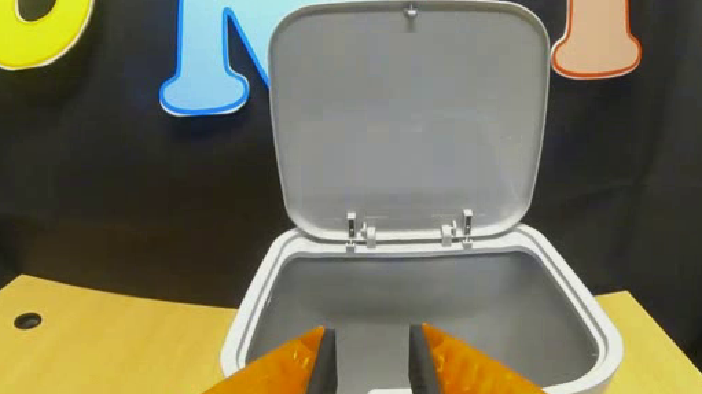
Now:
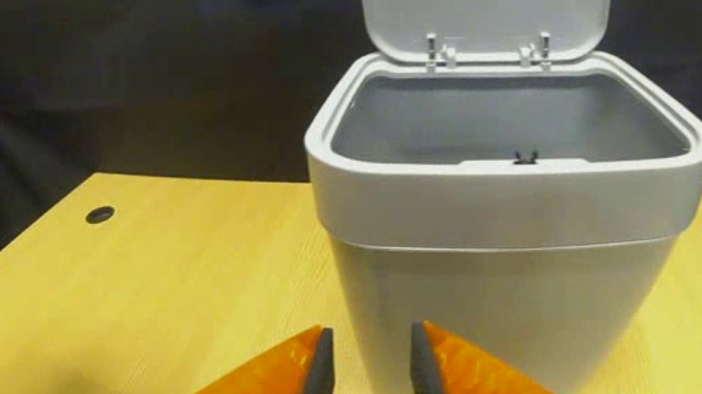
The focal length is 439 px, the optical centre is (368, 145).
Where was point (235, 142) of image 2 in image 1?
[160, 263]
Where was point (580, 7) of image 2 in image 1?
[504, 181]
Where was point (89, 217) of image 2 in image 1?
[18, 322]
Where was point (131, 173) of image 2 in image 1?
[57, 280]
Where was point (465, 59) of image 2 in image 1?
[385, 238]
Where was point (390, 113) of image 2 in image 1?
[308, 281]
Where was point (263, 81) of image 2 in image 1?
[185, 210]
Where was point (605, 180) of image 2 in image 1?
out of view
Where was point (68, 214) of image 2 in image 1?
out of view
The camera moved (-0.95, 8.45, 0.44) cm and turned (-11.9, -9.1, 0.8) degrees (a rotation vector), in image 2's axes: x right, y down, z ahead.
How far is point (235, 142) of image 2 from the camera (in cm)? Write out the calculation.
Match in image 1: (160, 263)
Lens distortion: too large to triangulate
Depth by eye ~ 66.2 cm
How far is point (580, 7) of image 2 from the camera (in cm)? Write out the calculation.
Match in image 1: (504, 181)
Lens distortion: too large to triangulate
Depth by eye ~ 29.4 cm
